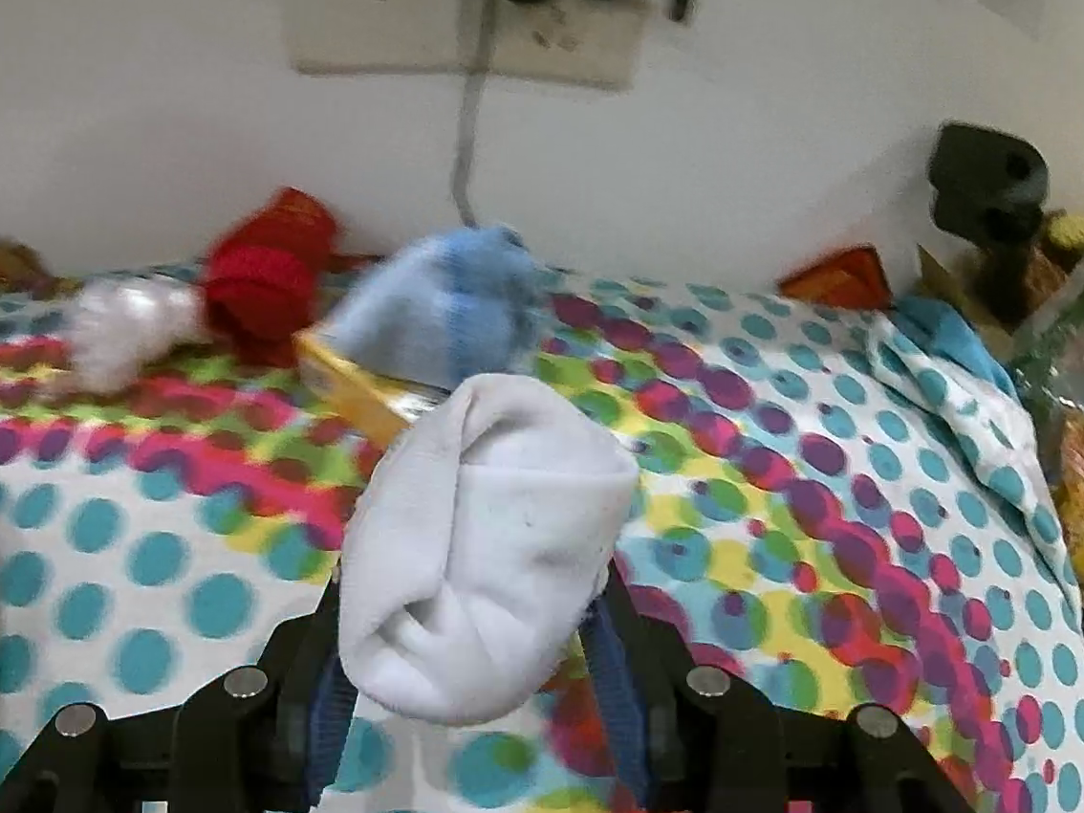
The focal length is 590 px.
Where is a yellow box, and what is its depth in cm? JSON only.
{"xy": [363, 383], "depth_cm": 22.0}
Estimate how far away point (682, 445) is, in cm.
24.9
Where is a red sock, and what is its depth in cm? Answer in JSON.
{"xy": [273, 276], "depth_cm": 24.1}
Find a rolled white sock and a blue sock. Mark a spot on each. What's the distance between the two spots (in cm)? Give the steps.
Rolled white sock: at (483, 546), depth ≈ 8.8 cm
Blue sock: at (449, 305), depth ≈ 18.7 cm
Difference across the image ≈ 5.7 cm
Depth difference = 18.7 − 8.8 = 9.9 cm
Total distance = √(difference across the image² + depth difference²) = √(5.7² + 9.9²) = 11.4 cm
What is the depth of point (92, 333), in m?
0.227
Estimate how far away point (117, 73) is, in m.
0.239
